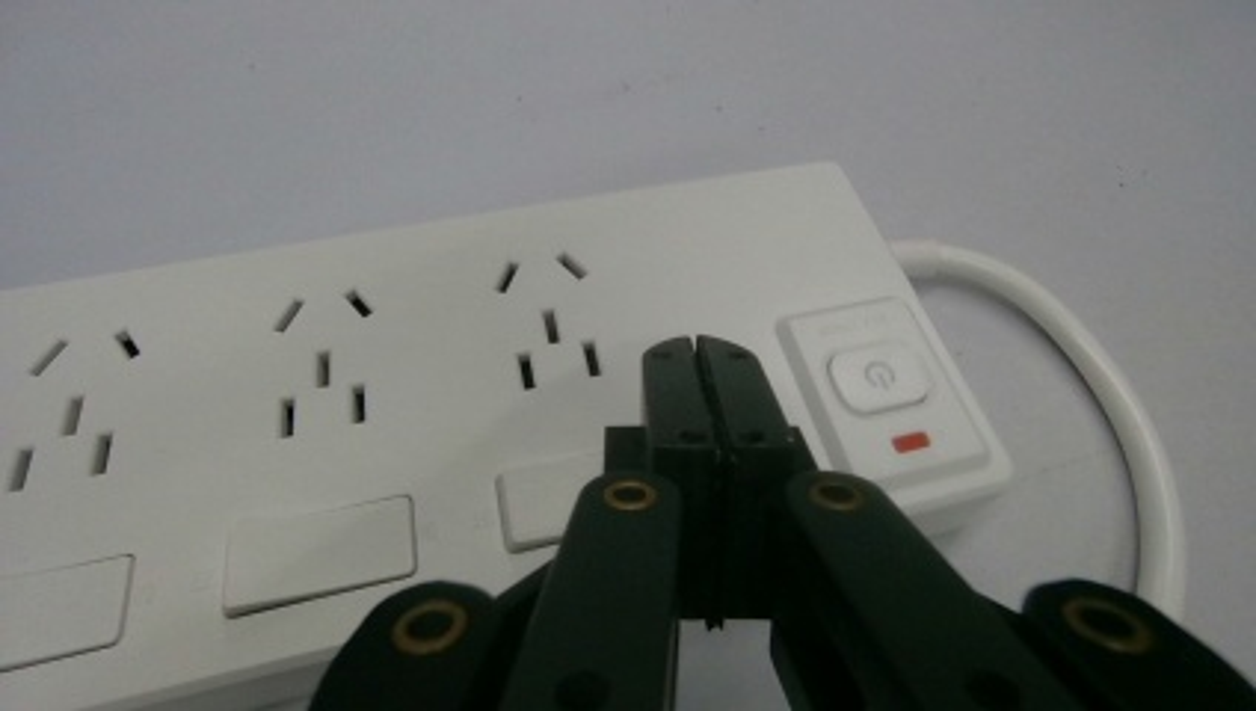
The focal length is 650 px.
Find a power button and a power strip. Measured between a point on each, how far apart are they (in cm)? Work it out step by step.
Power button: pixel (878, 374), depth ≈ 12.3 cm
Power strip: pixel (303, 419), depth ≈ 11.6 cm
Offset across the image ≈ 10.7 cm
Depth offset = 12.3 - 11.6 = 0.7 cm
Total distance = sqrt(offset across the image^2 + depth offset^2) = sqrt(10.7^2 + 0.7^2) = 10.7 cm
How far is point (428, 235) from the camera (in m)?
0.139
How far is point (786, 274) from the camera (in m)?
0.137
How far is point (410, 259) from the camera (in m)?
0.136
